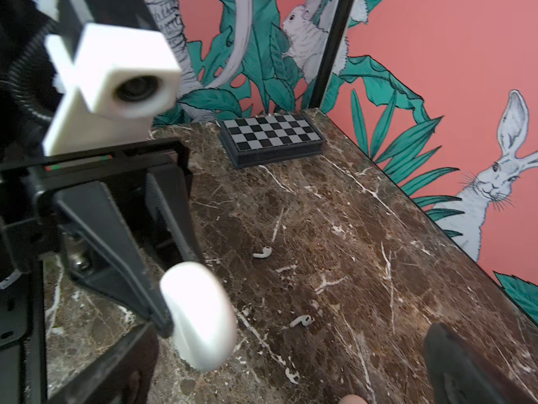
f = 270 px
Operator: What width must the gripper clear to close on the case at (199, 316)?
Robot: 1.1 inches
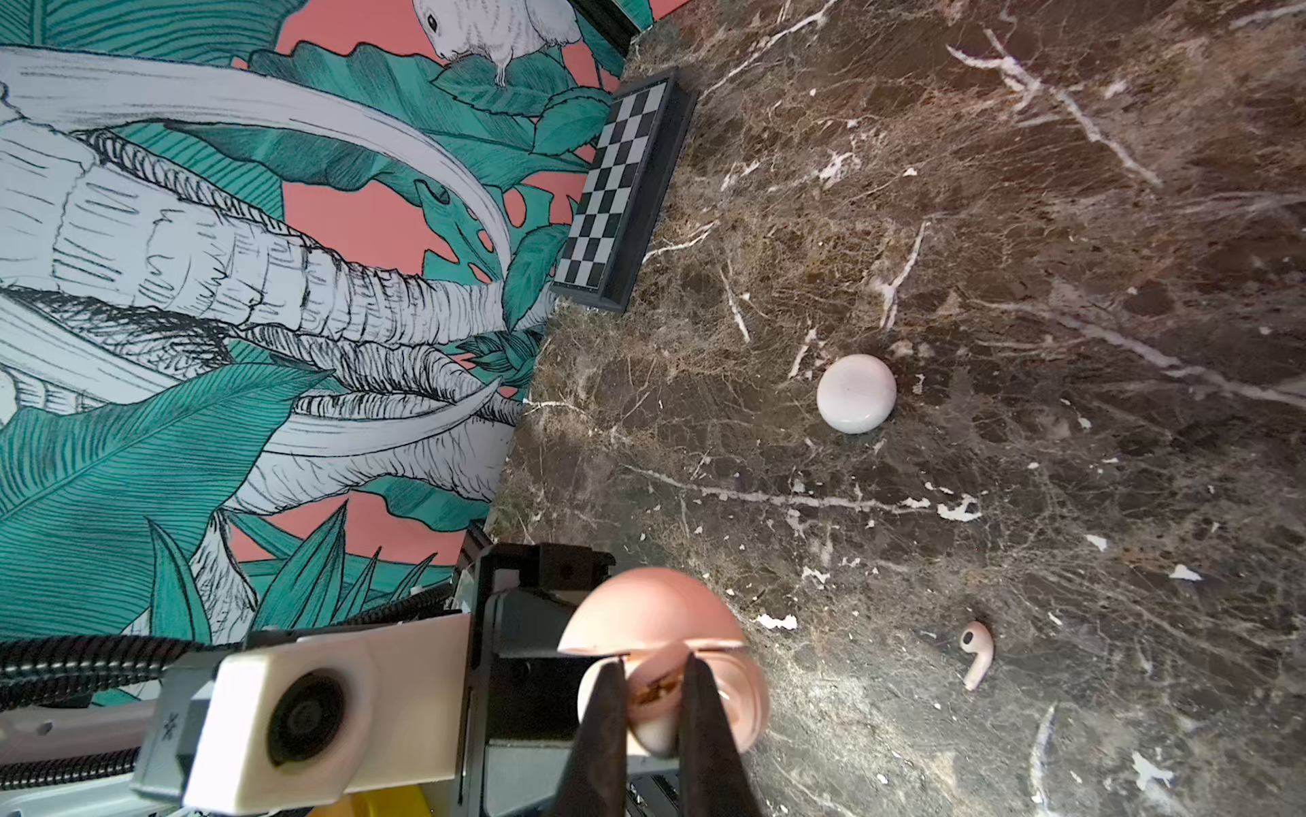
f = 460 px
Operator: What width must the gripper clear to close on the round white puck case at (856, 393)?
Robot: 1.9 inches
